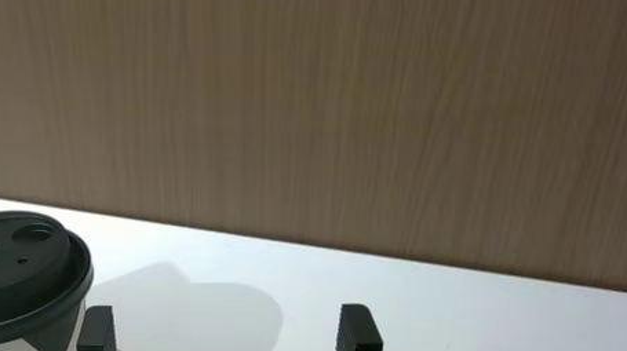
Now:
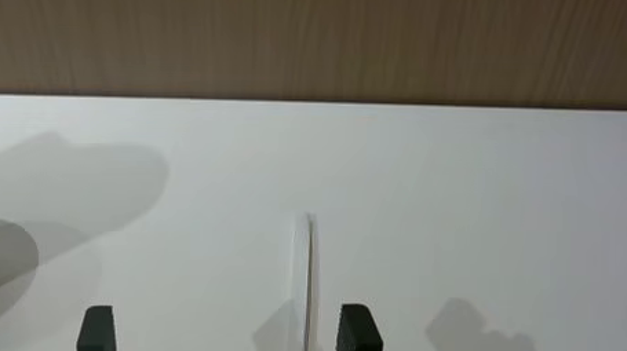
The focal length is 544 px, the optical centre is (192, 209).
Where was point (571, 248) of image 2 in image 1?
out of view
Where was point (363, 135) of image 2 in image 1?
[482, 306]
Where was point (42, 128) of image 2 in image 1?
[160, 258]
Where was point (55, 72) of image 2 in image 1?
[177, 204]
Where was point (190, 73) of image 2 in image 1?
[306, 221]
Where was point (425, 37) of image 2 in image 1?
[553, 215]
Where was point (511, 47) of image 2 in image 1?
out of view
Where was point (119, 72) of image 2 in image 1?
[237, 212]
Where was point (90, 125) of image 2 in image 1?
[205, 261]
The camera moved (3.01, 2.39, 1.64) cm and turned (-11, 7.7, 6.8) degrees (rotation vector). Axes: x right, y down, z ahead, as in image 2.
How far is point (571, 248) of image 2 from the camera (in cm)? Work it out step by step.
In image 1: out of view, so can't triangulate
Depth by eye ≈ 28.7 cm
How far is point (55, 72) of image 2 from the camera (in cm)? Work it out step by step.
In image 1: (177, 204)
Lens distortion: small
Without the rotation = (177, 204) rotated by (11, -7.7, -6.8) degrees = (95, 104)
Shift in x = 95 - 55 = 40 px
Pixels from centre = 95 - 192 = -97 px
Depth = (focal length × move right - pixels from centre × move ahead) / shift = (544 × 3.01 - (-97) × 1.64) / 40 = (1637.44 - (-159.08)) / 40 = 1796.52 / 40 = 44.9 cm
